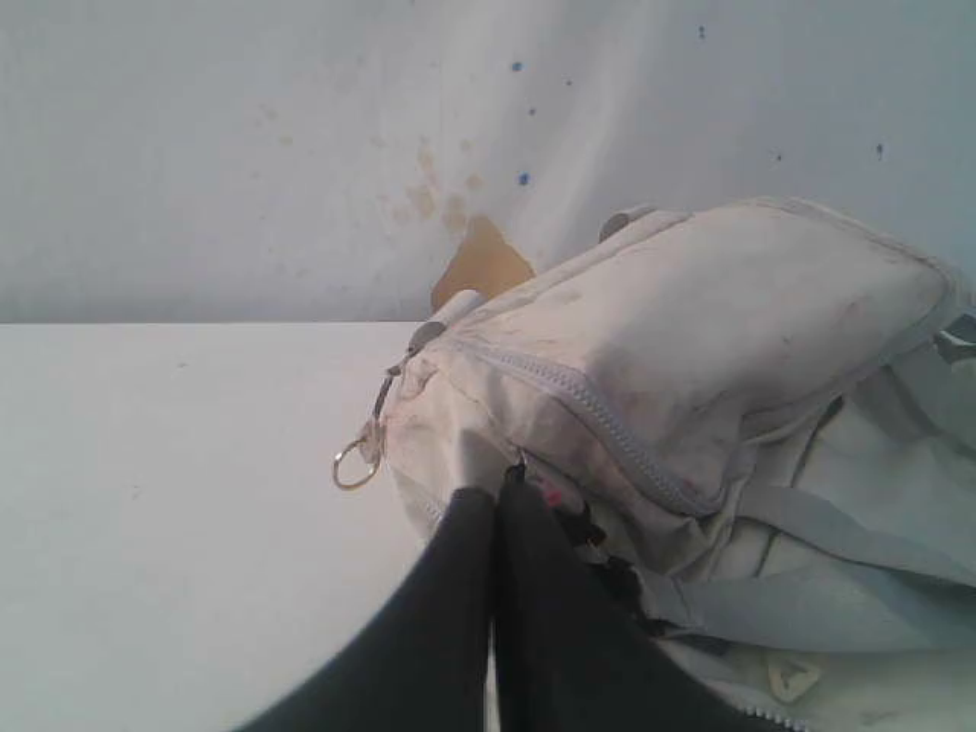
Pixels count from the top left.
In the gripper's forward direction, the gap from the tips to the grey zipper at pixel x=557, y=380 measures 189 mm.
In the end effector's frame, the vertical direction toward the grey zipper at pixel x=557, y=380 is down.
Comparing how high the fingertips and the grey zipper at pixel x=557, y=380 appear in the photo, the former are lower.
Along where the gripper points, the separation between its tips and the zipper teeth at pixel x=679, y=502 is 189 mm.
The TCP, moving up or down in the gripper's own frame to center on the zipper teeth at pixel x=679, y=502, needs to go 118 mm down.
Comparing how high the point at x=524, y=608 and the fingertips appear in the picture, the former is lower.
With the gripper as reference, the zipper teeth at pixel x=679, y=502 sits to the right.
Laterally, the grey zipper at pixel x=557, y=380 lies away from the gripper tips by 29 mm right.
